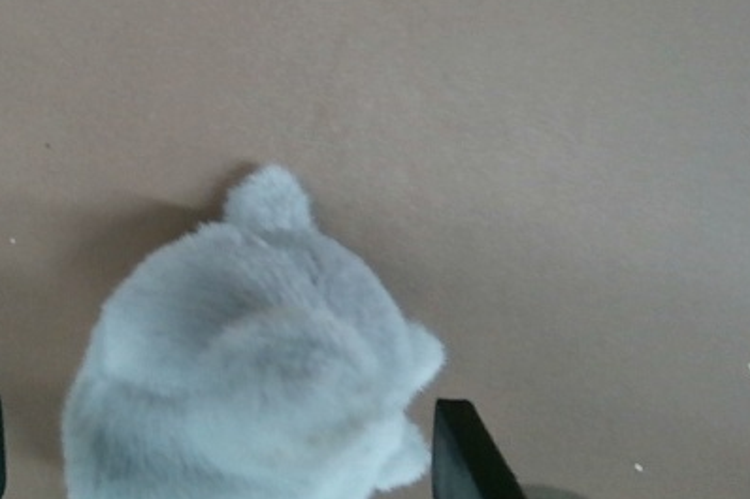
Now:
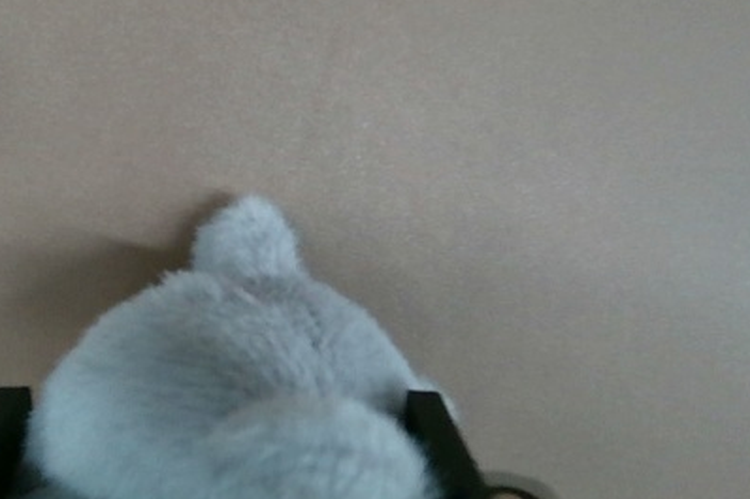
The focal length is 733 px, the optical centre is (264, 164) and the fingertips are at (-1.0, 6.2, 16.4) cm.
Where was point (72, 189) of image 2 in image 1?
[126, 159]
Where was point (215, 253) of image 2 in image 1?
[242, 210]
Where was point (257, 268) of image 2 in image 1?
[274, 222]
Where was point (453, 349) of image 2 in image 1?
[444, 297]
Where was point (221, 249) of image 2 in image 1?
[246, 207]
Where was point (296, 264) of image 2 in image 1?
[308, 221]
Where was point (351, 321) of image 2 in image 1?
[348, 266]
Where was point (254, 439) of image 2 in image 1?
[252, 335]
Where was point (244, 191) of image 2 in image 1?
[266, 161]
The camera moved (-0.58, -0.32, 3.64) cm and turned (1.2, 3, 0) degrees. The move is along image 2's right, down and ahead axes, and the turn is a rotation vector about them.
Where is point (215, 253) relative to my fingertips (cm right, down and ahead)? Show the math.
In image 1: (242, 210)
Lens distortion: small
With the camera's turn undone = (242, 210) rotated by (-1.2, -3, 0) degrees = (203, 226)
Disparity in y = 226 − 253 = -27 px
Pixels from centre = 226 − 164 = 62 px
Depth = (focal length × move down − pixels from centre × move ahead) ÷ disparity = (733 × (-0.32) − 62 × 3.64) ÷ (-27) = (-234.56 − 225.68) ÷ (-27) = -460.24 ÷ (-27) = 17.0 cm
Right of the camera = (x − centre x) × depth ÷ focal length = (215 − 264) × 17.0 ÷ 733 = -1.1 cm
Down from the camera = (y − centre y) × depth ÷ focal length = (253 − 164) × 17.0 ÷ 733 = 2.1 cm
Offset = (right, down, depth) − fingertips = (-1.1, 2.1, 17.0) − (-1.0, 6.2, 16.4) = (-0.1, -4.1, 0.6) cm
Is that point where the fingertips would close? no
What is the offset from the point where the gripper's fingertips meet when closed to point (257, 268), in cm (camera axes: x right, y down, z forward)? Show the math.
In image 1: (274, 222)
Lens distortion: small
With the camera's turn undone = (274, 222) rotated by (-1.2, -3, 0) degrees = (236, 238)
Disparity in y = 238 − 268 = -30 px
Pixels from centre = 238 − 164 = 74 px
Depth = (focal length × move down − pixels from centre × move ahead) ÷ disparity = (733 × (-0.32) − 74 × 3.64) ÷ (-30) = (-234.56 − 269.36) ÷ (-30) = -503.92 ÷ (-30) = 16.8 cm
Right of the camera = (x − centre x) × depth ÷ focal length = (257 − 264) × 16.8 ÷ 733 = -0.2 cm
Down from the camera = (y − centre y) × depth ÷ focal length = (268 − 164) × 16.8 ÷ 733 = 2.4 cm
Offset = (right, down, depth) − fingertips = (-0.2, 2.4, 16.8) − (-1.0, 6.2, 16.4) = (0.8, -3.8, 0.4) cm
Is that point where the fingertips would close? no
